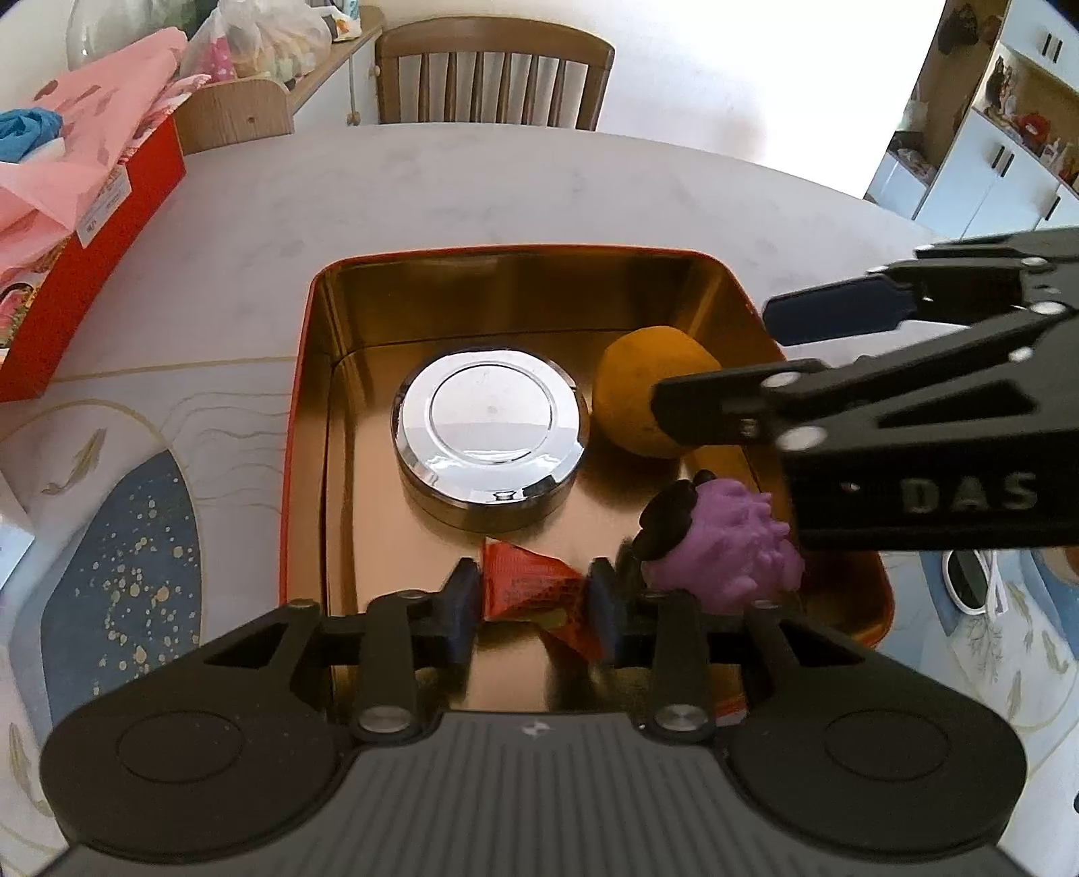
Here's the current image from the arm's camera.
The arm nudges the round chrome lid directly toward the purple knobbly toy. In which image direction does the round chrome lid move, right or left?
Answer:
Right
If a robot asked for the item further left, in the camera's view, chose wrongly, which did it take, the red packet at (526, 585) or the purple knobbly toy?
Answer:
The purple knobbly toy
